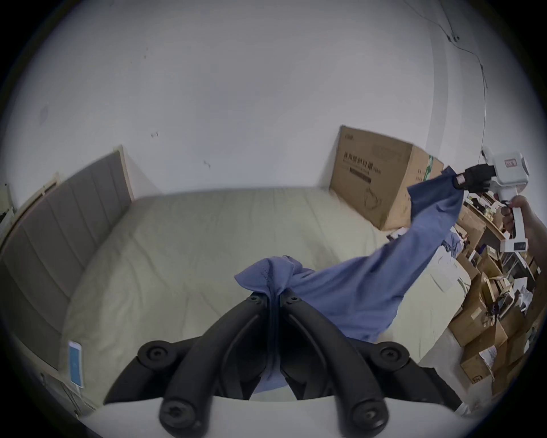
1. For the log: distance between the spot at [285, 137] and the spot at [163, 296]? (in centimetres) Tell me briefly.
The distance from the spot at [285, 137] to the spot at [163, 296] is 104.8 centimetres.
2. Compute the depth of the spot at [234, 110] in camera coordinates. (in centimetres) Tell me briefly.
The spot at [234, 110] is at a depth of 79.6 centimetres.
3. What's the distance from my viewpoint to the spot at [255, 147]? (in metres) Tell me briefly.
The spot at [255, 147] sits 0.958 metres from the camera.
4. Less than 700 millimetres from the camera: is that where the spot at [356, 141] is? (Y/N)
N
